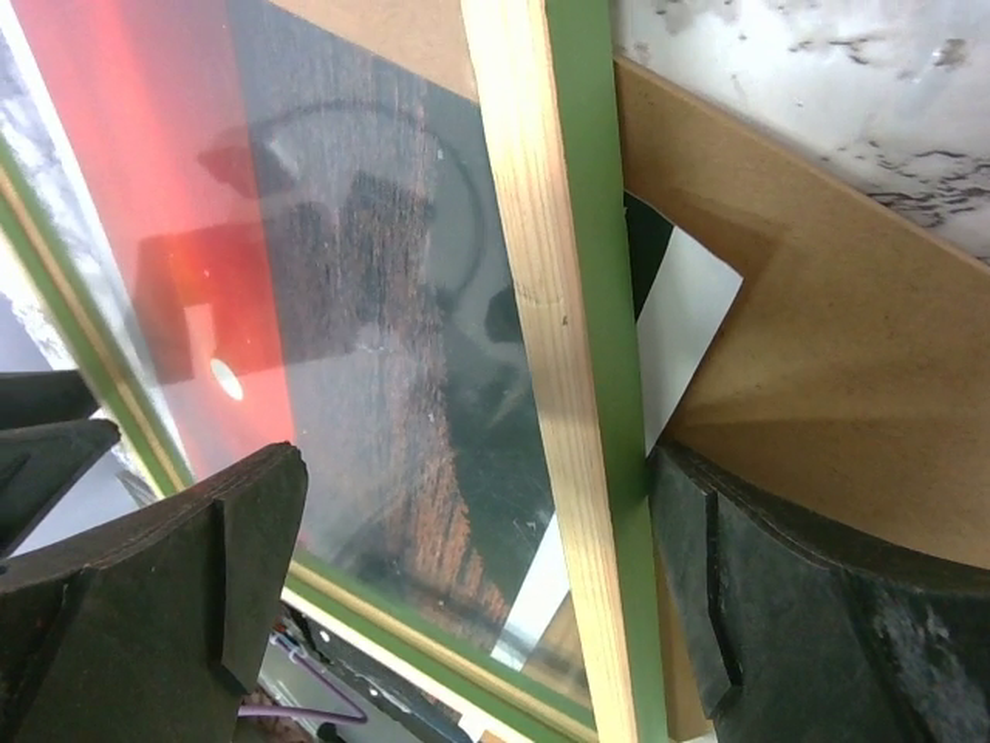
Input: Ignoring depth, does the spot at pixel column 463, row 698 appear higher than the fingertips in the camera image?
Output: no
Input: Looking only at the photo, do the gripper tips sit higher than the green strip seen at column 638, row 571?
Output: yes
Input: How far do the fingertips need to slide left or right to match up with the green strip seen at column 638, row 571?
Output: 41 mm to the right
